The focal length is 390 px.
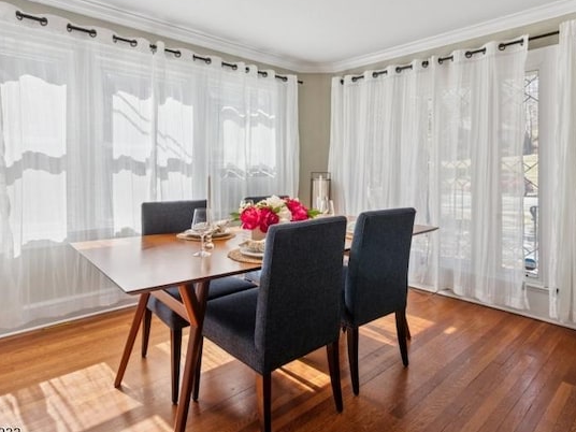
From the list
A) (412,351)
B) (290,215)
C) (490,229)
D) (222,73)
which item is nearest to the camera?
(290,215)

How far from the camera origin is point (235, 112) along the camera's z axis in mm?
3846

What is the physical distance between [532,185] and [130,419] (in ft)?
10.3

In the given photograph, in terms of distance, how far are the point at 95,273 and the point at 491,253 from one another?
3.20 meters

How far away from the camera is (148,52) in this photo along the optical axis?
3.26 m

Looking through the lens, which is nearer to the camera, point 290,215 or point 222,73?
point 290,215

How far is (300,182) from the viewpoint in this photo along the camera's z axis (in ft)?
15.1

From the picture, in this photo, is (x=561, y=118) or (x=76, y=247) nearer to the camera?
(x=76, y=247)

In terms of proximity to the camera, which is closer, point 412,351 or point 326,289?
point 326,289

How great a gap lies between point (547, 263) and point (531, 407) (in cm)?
145

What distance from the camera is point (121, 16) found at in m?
3.12

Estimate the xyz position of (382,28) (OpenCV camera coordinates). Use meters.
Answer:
(0.81, -1.62, 3.32)

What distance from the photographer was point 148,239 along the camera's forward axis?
7.75ft

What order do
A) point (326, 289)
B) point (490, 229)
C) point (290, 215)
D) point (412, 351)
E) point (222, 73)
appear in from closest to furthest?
1. point (326, 289)
2. point (290, 215)
3. point (412, 351)
4. point (490, 229)
5. point (222, 73)

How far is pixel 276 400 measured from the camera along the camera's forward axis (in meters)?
2.03

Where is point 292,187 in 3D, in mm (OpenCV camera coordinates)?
(59, -319, 4367)

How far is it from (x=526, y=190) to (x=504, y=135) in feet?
1.53

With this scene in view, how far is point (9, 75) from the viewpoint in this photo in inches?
106

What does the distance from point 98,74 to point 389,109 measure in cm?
256

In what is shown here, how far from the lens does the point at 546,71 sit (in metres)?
2.87

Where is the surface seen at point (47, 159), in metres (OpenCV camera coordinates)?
(-1.71, -0.40, 2.88)

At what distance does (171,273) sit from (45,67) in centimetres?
216

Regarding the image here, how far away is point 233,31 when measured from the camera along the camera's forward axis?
3.50 m
